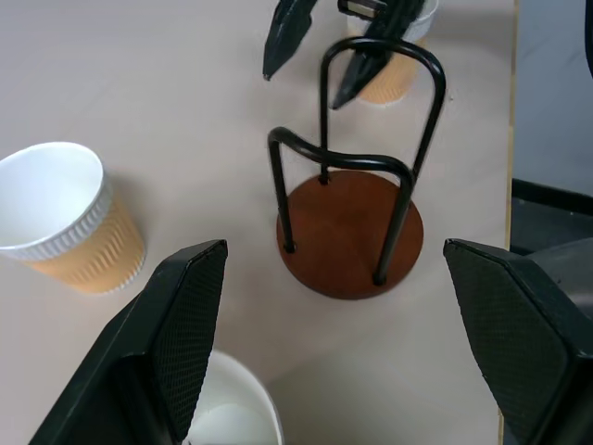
In terms of distance to the camera, between the surface at (511,272) and the surface at (350,238) the larger belongs to the surface at (350,238).
The camera sees the surface at (172,242) at a depth of two hundred seventy-three millimetres.
The surface at (197,310) and the surface at (511,272) sit about sixty-six millimetres from each other.
